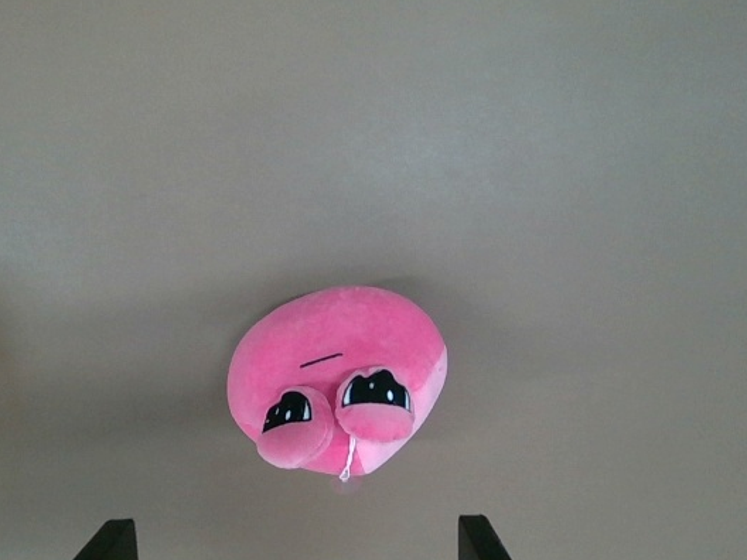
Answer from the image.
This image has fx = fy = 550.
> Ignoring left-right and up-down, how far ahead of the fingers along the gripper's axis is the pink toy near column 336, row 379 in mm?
246 mm
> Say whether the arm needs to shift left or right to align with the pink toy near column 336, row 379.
right
